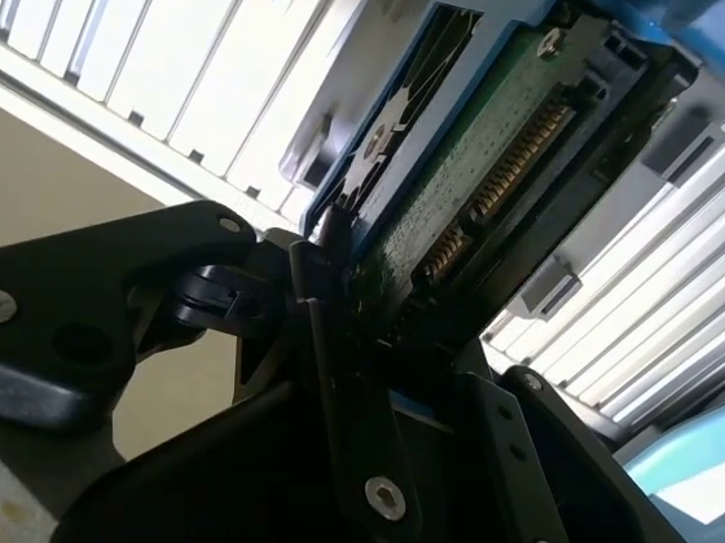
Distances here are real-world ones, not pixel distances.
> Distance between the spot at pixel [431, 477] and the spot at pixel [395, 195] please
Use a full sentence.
A straight line from the spot at pixel [431, 477] to the spot at pixel [395, 195] would be 66 mm long.
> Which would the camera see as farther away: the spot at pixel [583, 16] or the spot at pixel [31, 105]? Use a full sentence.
Seen from the camera, of the spot at pixel [583, 16] and the spot at pixel [31, 105] the further one is the spot at pixel [31, 105].
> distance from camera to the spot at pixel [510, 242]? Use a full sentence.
From the viewpoint of this photo, the spot at pixel [510, 242] is 97 mm away.
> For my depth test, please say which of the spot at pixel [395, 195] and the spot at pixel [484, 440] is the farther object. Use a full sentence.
In this photo, of the spot at pixel [395, 195] and the spot at pixel [484, 440], the more distant one is the spot at pixel [395, 195].
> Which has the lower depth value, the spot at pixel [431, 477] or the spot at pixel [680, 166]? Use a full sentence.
In the depth comparison of the spot at pixel [431, 477] and the spot at pixel [680, 166], the closer one is the spot at pixel [431, 477].
